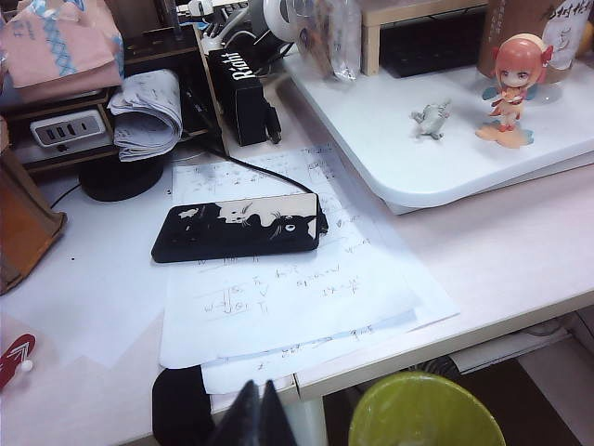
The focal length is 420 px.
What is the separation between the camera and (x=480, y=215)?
17.01 inches

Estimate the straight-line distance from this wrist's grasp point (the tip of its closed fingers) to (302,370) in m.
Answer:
0.235

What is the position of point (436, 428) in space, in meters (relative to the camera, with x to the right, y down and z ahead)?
(0.262, 0.404, 0.829)

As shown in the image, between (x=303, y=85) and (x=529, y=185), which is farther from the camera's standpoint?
(x=303, y=85)

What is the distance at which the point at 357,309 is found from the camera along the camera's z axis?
1.164 ft

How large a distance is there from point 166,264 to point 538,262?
0.347 metres

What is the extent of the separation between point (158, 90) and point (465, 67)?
0.401 metres

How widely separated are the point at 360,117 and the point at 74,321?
0.362 m

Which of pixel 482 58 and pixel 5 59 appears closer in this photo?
pixel 5 59

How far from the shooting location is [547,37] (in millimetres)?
431

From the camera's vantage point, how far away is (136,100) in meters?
0.460

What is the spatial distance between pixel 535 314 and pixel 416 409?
0.561 metres

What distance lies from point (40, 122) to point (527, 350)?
1.151m

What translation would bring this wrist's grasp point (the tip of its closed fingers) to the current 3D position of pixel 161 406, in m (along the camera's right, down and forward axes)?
(-0.093, 0.095, 0.209)

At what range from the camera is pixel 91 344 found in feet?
1.160

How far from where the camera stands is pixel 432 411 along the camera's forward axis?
2.677ft

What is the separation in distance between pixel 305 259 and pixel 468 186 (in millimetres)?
165

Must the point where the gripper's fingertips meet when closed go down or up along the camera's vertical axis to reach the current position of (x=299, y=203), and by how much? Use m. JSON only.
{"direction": "up", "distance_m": 0.056}

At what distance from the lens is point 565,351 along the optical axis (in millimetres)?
1089

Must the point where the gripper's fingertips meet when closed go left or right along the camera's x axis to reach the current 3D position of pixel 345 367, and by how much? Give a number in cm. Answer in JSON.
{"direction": "right", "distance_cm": 4.1}

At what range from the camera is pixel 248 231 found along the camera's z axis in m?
0.420

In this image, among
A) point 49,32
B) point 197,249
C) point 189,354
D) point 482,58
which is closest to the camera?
point 189,354

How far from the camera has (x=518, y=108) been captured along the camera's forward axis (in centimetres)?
41.3

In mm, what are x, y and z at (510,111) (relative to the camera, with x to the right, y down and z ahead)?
(205, -109, 418)

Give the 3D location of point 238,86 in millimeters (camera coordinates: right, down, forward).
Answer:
(-81, -171, 537)

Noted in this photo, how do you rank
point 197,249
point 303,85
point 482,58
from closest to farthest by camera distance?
point 197,249, point 482,58, point 303,85

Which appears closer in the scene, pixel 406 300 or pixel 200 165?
pixel 406 300
